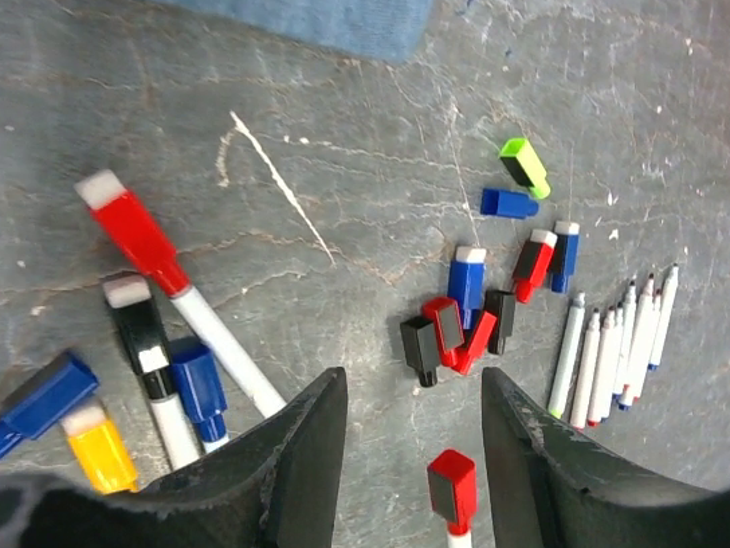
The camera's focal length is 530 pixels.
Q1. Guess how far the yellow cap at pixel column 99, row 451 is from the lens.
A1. 163 millimetres

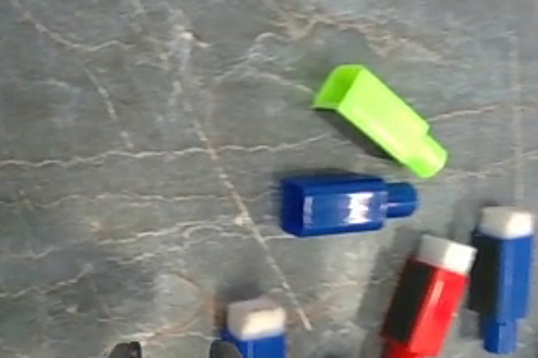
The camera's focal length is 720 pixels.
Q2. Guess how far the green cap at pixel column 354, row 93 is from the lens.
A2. 162 millimetres

